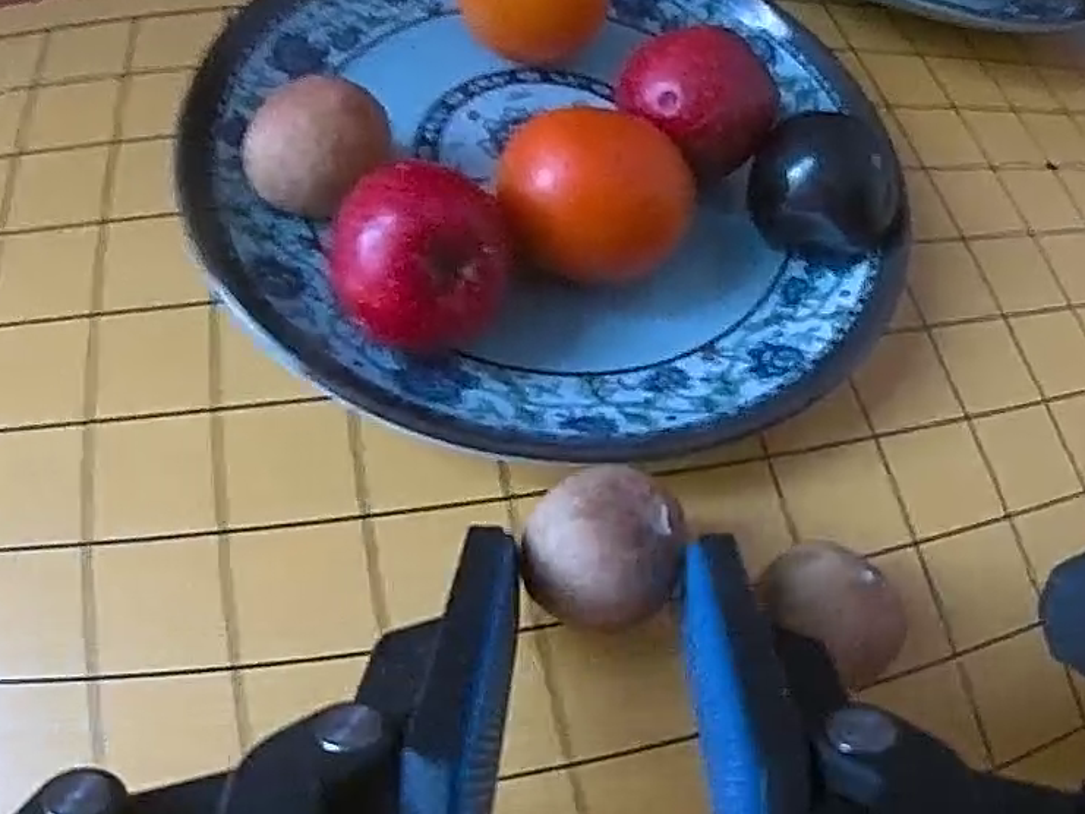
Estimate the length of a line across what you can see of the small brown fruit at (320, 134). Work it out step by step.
Physical size: about 2.7 cm
Edge pixels: (260, 195), (365, 90)
Apparent size = sqrt((365 - 260)^2 + (195 - 90)^2) = 148 px
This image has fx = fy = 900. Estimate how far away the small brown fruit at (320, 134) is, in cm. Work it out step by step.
Depth = focal length * physical size / apparent size = 900 * 2.7 / 148 = 16.4 cm
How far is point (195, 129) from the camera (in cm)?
15.7
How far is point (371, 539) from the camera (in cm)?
13.7
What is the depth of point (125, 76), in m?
0.183
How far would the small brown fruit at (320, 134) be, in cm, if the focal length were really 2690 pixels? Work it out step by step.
Depth = focal length * physical size / apparent size = 2690 * 2.7 / 148 = 49.1 cm
